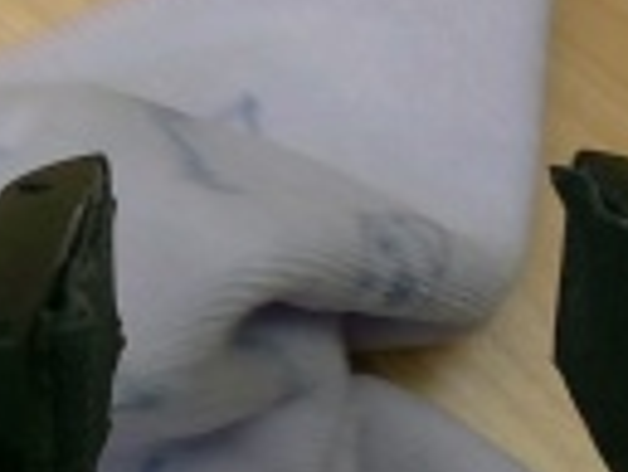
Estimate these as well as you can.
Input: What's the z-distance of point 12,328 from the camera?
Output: 69 mm
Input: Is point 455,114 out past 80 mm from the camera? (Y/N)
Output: Y
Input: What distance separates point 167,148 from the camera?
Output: 166 mm
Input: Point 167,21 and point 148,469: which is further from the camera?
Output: Point 167,21
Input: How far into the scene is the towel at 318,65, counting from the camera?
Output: 205 mm
